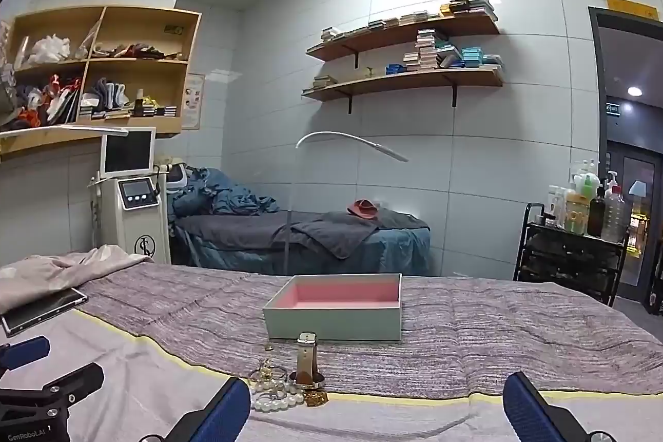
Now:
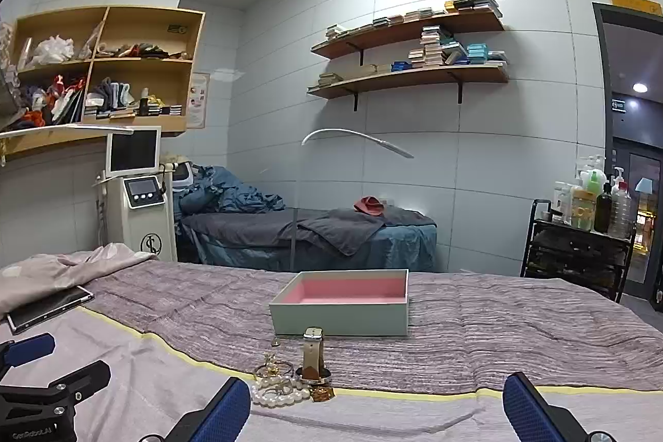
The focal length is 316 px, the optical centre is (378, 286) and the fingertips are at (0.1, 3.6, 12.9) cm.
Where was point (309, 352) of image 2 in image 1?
[302, 357]
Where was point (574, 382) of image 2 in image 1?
[567, 387]
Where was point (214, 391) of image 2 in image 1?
[214, 392]
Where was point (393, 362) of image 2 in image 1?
[386, 367]
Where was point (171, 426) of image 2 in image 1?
[169, 427]
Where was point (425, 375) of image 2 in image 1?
[418, 379]
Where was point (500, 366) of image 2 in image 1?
[493, 371]
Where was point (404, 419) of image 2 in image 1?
[397, 424]
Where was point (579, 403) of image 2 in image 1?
[571, 408]
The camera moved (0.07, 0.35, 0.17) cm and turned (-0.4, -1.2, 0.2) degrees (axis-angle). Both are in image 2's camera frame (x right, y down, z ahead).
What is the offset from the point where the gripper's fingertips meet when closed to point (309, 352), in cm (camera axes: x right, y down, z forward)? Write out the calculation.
In image 1: (302, 357)
Lens distortion: small
Corrected for the turn = (302, 357) rotated by (0.4, 1.2, -0.2) degrees = (309, 355)
Disparity in y = 355 − 352 = 3 px, too small to triangulate
Depth by eye ≈ 31.1 cm
Right of the camera ≈ -7.1 cm
Down from the camera ≈ 6.7 cm
Offset = (right, down, depth) − fingertips = (-7.1, 6.7, 31.1) − (0.1, 3.6, 12.9) = (-7.2, 3.1, 18.2) cm
If I closed now, would that point be between the fingertips? no
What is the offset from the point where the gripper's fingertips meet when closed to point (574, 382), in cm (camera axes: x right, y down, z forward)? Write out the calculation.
In image 1: (567, 387)
Lens distortion: too large to triangulate
Depth by eye ≈ 27.6 cm
Right of the camera ≈ 20.8 cm
Down from the camera ≈ 10.2 cm
Offset = (right, down, depth) − fingertips = (20.8, 10.2, 27.6) − (0.1, 3.6, 12.9) = (20.7, 6.6, 14.7) cm
If I closed now, would that point be between the fingertips? no
